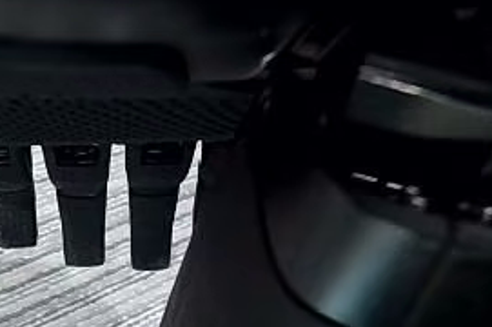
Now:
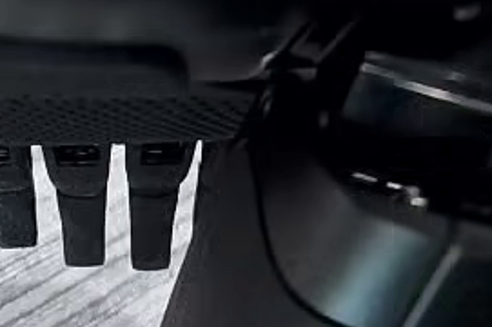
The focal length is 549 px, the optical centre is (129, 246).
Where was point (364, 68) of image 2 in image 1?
on the gripper
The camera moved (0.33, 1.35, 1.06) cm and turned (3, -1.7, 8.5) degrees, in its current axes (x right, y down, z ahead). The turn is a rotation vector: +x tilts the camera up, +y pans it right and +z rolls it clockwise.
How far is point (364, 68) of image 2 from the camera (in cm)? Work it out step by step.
Match in image 1: it moves with the camera, so can't triangulate
Depth ≈ 5.6 cm
